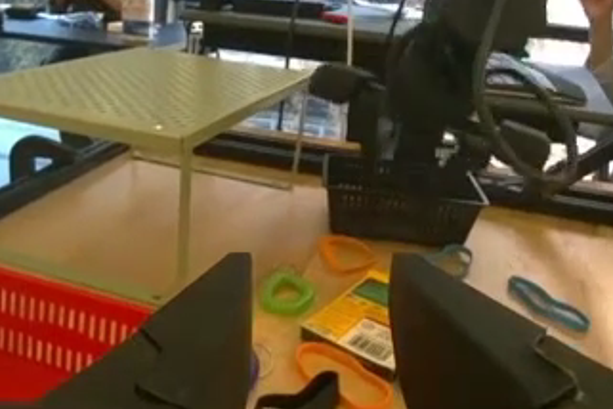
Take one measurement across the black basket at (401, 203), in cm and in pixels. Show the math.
Real span ~ 13.8 cm
Edge pixels: (327, 195), (477, 210)
Span in the image = sqrt((477 - 327)**2 + (210 - 195)**2) = 151 px
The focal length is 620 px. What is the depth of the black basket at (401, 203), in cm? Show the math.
Depth = focal length * real span / span in the image = 620 * 13.8 / 151 = 56.7 cm
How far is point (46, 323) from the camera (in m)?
0.360
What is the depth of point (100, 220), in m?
0.597
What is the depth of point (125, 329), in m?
0.337
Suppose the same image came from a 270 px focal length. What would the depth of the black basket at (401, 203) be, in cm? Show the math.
Depth = focal length * real span / span in the image = 270 * 13.8 / 151 = 24.7 cm
